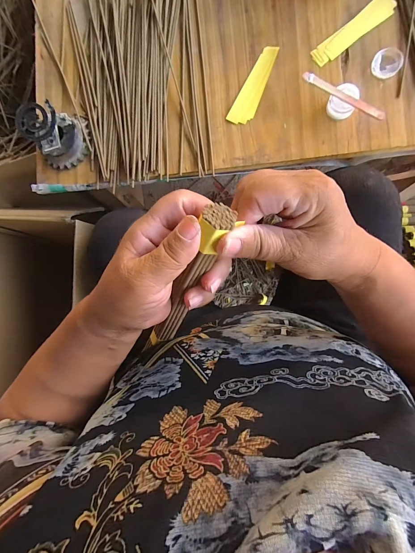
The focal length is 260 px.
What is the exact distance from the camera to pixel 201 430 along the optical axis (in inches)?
6.04

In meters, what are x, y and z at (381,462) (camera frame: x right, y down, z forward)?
(0.081, 0.087, 0.119)

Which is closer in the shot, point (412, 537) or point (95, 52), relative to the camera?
point (412, 537)

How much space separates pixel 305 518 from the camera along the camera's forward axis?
103mm

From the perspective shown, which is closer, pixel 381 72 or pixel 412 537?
pixel 412 537

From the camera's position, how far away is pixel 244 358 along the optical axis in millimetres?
213

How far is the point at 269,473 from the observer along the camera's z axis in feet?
0.437

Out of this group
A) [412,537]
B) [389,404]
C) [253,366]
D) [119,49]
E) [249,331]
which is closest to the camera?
[412,537]

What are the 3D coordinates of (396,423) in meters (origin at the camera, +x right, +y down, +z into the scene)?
(0.105, 0.082, 0.142)

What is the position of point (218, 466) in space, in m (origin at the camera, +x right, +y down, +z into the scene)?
(0.006, 0.101, 0.135)

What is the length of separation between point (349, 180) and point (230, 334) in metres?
0.268

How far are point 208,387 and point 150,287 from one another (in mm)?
89

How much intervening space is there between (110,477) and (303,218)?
18.4 cm

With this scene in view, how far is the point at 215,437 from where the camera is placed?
146 millimetres

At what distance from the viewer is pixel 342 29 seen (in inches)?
14.58

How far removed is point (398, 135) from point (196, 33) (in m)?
0.342

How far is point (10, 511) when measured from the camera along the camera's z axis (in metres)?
0.144

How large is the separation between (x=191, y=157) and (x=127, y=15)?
25.5 cm

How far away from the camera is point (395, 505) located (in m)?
0.104

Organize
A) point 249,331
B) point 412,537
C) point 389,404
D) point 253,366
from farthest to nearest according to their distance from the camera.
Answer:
1. point 249,331
2. point 253,366
3. point 389,404
4. point 412,537

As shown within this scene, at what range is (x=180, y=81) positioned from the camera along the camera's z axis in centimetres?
39.8

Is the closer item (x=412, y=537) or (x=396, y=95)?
(x=412, y=537)

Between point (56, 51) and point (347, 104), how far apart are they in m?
0.478
